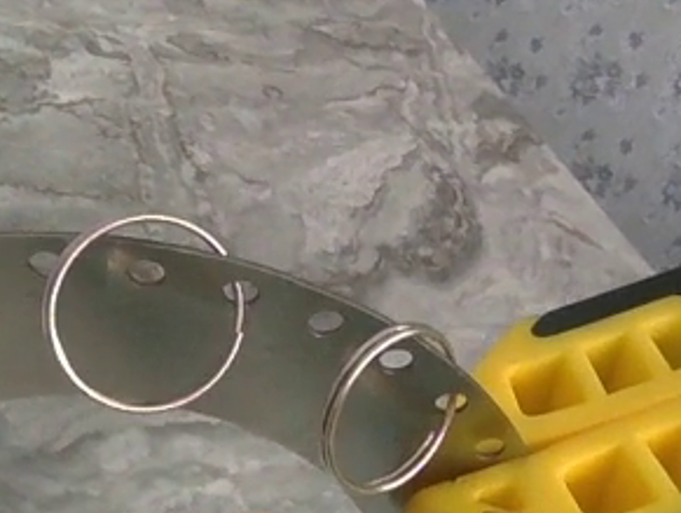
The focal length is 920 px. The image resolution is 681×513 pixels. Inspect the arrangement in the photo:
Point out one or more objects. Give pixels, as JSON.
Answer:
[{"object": "keyring", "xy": [148, 319]}]

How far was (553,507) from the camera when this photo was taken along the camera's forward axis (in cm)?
12.5

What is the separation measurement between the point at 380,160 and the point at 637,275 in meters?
0.224

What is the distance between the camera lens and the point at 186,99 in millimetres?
506

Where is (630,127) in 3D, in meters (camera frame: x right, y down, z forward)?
(0.238, -0.106, 0.744)

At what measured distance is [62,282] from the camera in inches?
4.24

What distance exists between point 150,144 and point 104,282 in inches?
14.77

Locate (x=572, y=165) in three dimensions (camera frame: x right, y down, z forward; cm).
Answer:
(19.9, -7.9, 78.5)

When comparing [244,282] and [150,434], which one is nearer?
[244,282]

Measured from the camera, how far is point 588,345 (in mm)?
147

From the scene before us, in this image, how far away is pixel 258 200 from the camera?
490 mm

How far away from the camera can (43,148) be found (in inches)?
16.95

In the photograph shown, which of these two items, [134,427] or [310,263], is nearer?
[134,427]

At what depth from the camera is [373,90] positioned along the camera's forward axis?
2.017 feet

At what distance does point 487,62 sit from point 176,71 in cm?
37.5

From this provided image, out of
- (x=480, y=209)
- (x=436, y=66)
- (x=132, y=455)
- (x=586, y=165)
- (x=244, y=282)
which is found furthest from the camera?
(x=586, y=165)

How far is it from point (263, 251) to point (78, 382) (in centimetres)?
35.7

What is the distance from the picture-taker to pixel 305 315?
11.4cm
